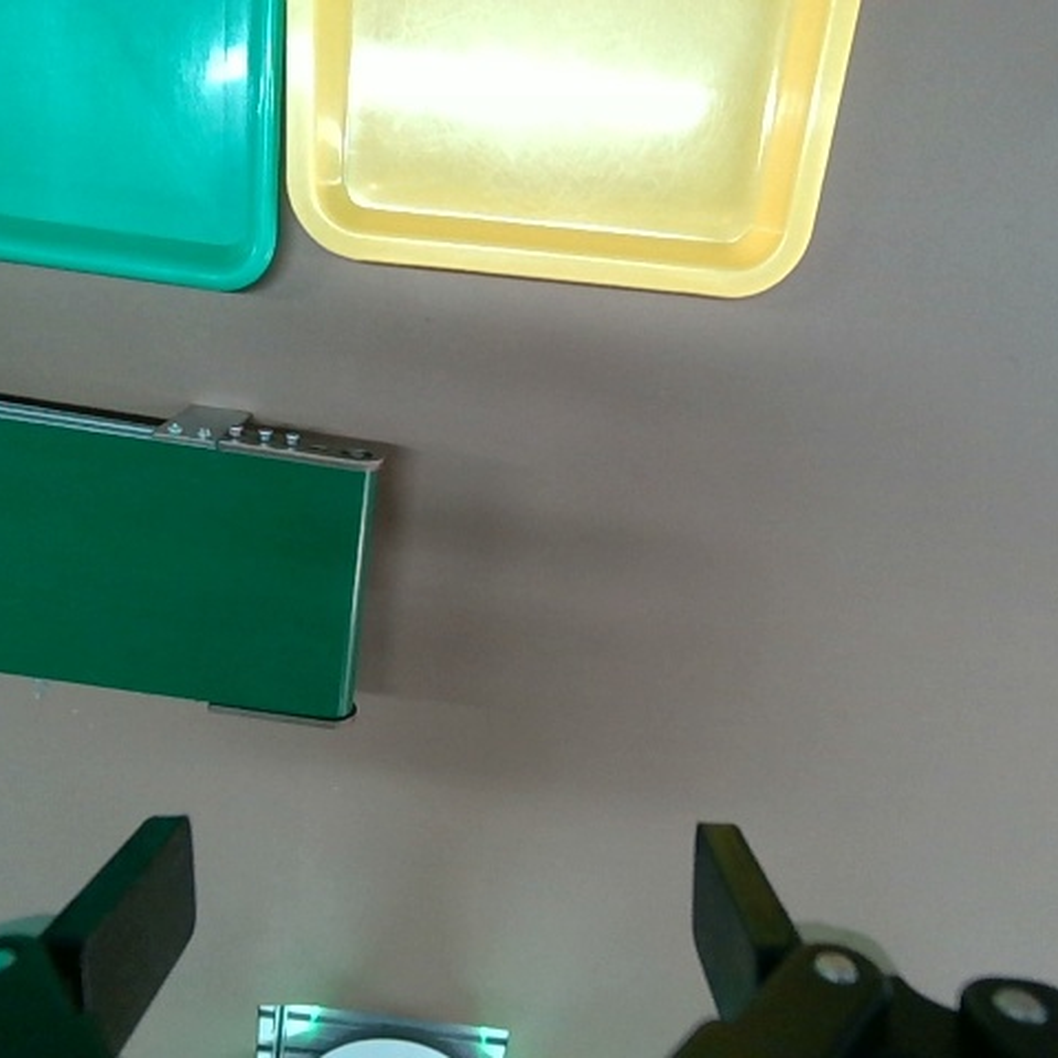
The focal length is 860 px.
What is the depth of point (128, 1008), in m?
0.12
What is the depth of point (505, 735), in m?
0.57
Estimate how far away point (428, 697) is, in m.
0.56
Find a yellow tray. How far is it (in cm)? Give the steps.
Location: (587, 142)
Edges: (289, 148), (827, 148)
Size in the image = 827 - 289 = 538 px
True size ≈ 26.3 cm
Distance from the camera = focal length * true size / size in the image = 860 * 26.3 / 538 = 42.0 cm
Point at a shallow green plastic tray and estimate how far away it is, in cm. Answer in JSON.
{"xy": [65, 133], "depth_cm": 44.0}
